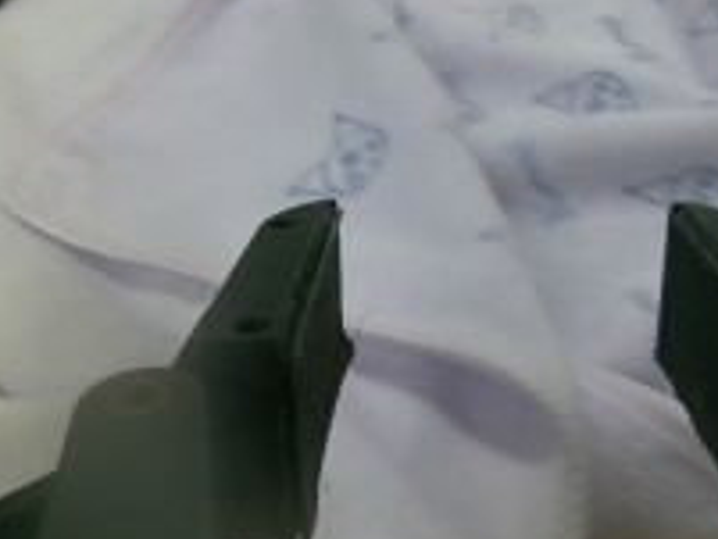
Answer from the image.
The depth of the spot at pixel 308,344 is 8 centimeters.
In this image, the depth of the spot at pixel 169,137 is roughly 25 centimeters.
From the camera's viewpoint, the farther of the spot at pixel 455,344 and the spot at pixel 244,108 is the spot at pixel 244,108.
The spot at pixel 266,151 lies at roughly 23 centimeters from the camera.
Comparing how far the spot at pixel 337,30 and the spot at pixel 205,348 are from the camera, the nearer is the spot at pixel 205,348.
